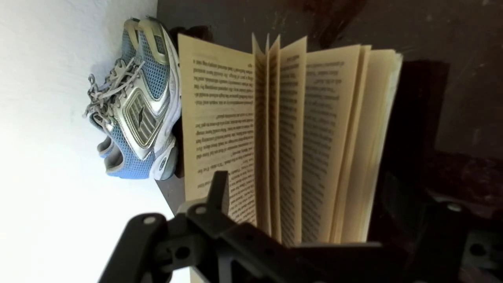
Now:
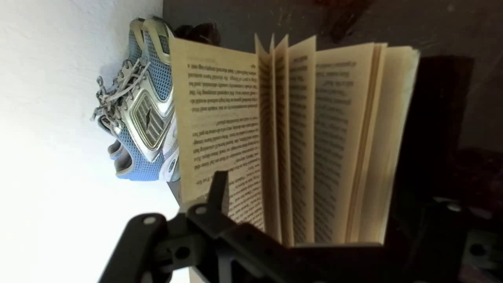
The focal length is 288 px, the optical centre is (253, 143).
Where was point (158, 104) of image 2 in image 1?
[152, 103]
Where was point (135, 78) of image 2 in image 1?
[129, 76]
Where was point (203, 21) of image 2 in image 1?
[197, 23]
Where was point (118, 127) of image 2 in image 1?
[111, 124]
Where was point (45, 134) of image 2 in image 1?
[33, 131]
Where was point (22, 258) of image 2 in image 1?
[3, 258]
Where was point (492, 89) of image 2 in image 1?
[463, 90]
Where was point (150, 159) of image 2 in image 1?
[141, 157]
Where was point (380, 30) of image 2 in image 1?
[367, 36]
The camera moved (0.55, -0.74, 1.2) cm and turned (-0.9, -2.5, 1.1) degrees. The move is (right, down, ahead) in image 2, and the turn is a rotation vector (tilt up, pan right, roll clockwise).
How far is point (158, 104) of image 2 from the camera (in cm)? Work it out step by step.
In image 1: (152, 103)
Lens distortion: small
With the camera's turn undone = (152, 103) rotated by (0.9, 2.5, -1.1) degrees = (165, 101)
Parallax in x = 165 − 158 = 7 px, too small to triangulate
Depth ≈ 43.9 cm
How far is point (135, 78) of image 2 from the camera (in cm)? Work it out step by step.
In image 1: (129, 76)
Lens distortion: small
With the camera's turn undone = (129, 76) rotated by (0.9, 2.5, -1.1) degrees = (142, 75)
Parallax in x = 142 − 135 = 7 px, too small to triangulate
Depth ≈ 45.0 cm
